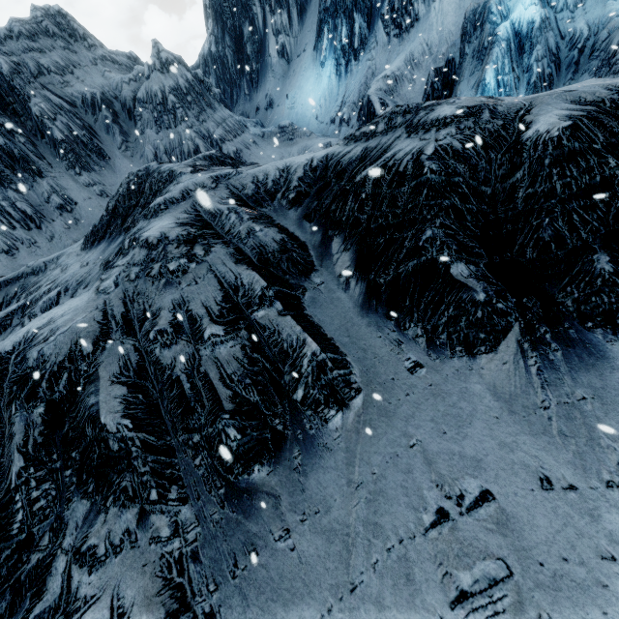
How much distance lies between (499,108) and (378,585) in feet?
17.2

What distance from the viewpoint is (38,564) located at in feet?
8.97

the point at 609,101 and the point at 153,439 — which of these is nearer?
the point at 153,439

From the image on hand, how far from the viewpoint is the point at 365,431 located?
284cm

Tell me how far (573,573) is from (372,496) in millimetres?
1272

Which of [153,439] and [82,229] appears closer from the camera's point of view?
[153,439]

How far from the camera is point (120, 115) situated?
16375 millimetres

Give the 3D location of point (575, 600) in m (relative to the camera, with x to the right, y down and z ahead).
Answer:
(1.59, 1.74, 1.85)

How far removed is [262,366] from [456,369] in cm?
198

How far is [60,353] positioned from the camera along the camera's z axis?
3.83 meters

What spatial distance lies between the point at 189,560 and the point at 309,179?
5.42 metres

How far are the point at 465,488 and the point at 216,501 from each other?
79.9 inches

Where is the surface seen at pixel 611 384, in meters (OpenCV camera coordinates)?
(2.49, 0.62, 2.55)

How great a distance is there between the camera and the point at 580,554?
6.49ft

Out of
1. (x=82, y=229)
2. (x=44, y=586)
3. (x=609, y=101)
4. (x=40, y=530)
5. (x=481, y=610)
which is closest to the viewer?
(x=481, y=610)

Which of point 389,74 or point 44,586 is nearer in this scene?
point 44,586

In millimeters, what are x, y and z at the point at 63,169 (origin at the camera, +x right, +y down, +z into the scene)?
(-11184, -6350, 14062)

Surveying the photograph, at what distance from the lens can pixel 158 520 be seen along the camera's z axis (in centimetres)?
262

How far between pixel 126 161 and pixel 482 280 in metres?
18.0

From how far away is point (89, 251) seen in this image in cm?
912

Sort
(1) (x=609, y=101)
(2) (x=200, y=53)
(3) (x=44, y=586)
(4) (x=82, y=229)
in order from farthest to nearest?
(2) (x=200, y=53)
(4) (x=82, y=229)
(1) (x=609, y=101)
(3) (x=44, y=586)

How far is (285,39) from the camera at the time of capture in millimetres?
23078

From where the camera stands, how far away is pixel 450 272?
11.2 feet
